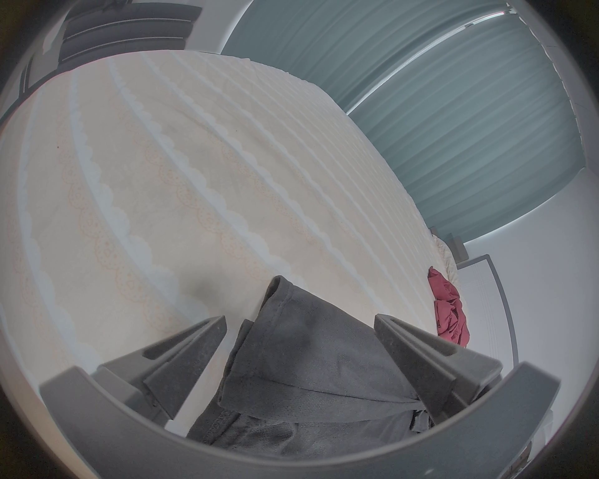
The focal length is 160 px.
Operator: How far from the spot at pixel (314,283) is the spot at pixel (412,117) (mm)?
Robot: 1544 mm
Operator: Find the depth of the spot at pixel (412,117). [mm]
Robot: 924 mm
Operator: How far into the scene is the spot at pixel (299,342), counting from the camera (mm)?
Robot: 126 mm
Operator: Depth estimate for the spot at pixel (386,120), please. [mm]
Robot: 1032 mm
